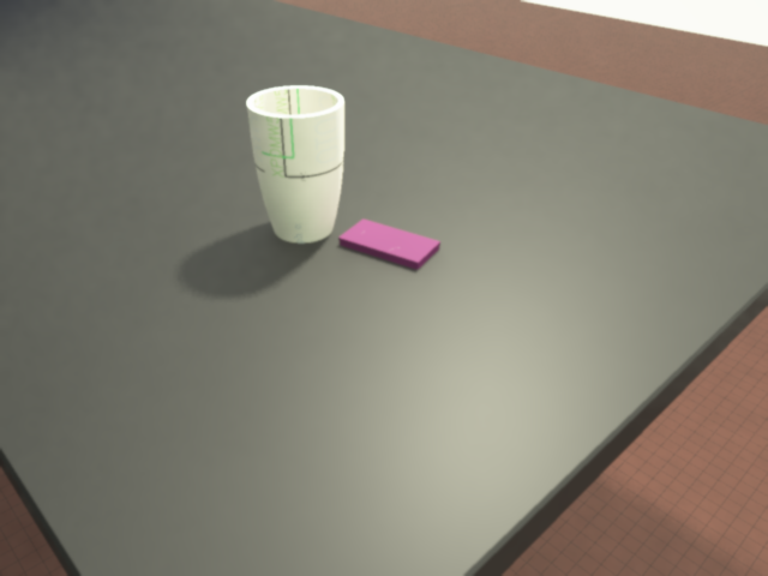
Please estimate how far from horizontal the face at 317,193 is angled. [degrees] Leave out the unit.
83
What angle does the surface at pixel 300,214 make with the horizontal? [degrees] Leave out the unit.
80
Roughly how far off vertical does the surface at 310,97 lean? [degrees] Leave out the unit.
0
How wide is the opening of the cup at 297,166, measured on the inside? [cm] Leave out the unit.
6.1
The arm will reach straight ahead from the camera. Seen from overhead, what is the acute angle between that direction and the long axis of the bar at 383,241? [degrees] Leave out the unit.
60
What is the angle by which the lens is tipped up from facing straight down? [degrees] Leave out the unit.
56
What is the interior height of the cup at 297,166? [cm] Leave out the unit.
9.2
